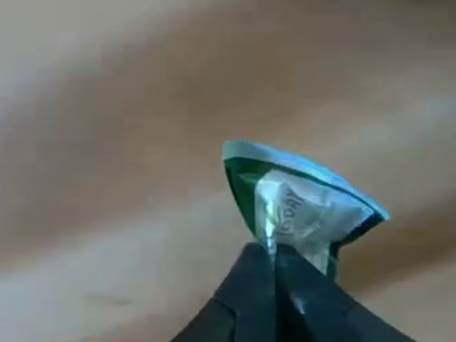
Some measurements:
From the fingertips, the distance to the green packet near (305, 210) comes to 0.017 metres.
